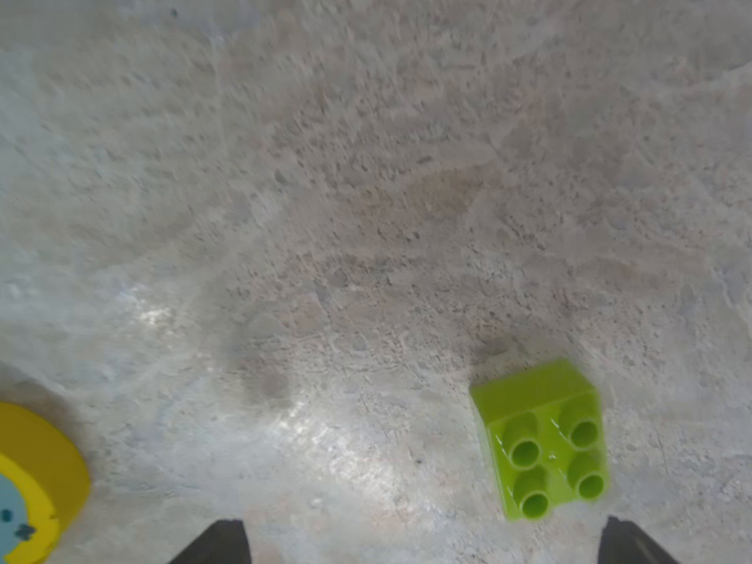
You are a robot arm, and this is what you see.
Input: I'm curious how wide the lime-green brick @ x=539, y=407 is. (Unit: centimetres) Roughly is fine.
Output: 3 centimetres
